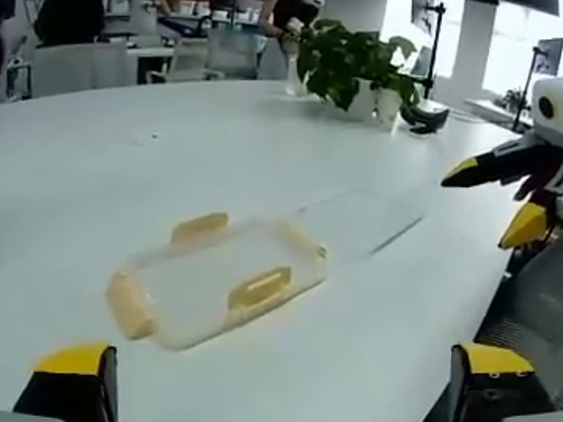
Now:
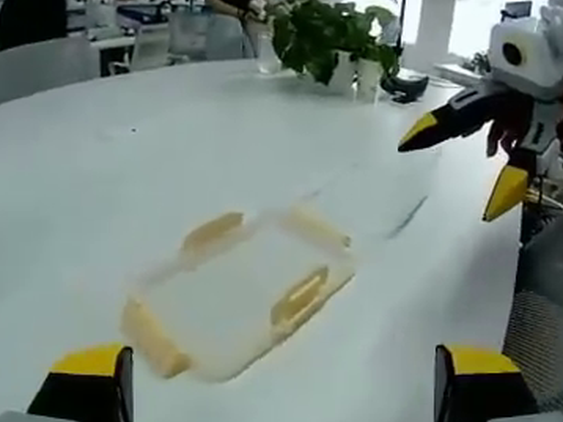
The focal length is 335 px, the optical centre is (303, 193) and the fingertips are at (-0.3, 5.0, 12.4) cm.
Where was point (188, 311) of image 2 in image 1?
[164, 289]
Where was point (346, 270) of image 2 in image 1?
[316, 276]
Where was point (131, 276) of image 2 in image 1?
[125, 255]
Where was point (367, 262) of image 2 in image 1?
[337, 272]
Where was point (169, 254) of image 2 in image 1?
[162, 240]
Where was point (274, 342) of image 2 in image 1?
[233, 324]
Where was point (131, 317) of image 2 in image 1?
[115, 286]
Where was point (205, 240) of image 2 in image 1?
[192, 232]
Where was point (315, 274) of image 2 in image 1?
[275, 272]
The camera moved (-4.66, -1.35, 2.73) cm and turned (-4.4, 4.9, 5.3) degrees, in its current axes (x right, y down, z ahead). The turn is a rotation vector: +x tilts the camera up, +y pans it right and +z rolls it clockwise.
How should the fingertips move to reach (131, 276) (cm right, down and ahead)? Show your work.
Same point in image 1: (125, 255)
Lens distortion: too large to triangulate
Depth by eye ≈ 24.6 cm
Right of the camera ≈ -14.3 cm
Down from the camera ≈ 6.9 cm
From the fingertips = (right, down, depth) - fingertips = (-14.3, 6.9, 24.6) - (-0.3, 5.0, 12.4) = (-14.0, 1.9, 12.2) cm
Between the fingers? no
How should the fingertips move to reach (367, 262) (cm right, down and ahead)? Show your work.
Same point in image 1: (337, 272)
Lens distortion: small
Corrected for the turn = (337, 272) rotated by (4.4, -4.9, -5.3) degrees = (314, 243)
Disparity in x = 314 - 367 = -53 px
Pixels from centre = 314 - 303 = 11 px
Depth = (focal length * move right - pixels from centre * move ahead) / disparity = (335 * (-4.66) - 11 * 2.73) / (-53) = (-1561.1 - 30.03) / (-53) = -1591.13 / (-53) = 30.0 cm
Right of the camera ≈ 5.9 cm
Down from the camera ≈ 6.3 cm
From the fingertips = (right, down, depth) - fingertips = (5.9, 6.3, 30.0) - (-0.3, 5.0, 12.4) = (6.2, 1.3, 17.6) cm
Between the fingers? no
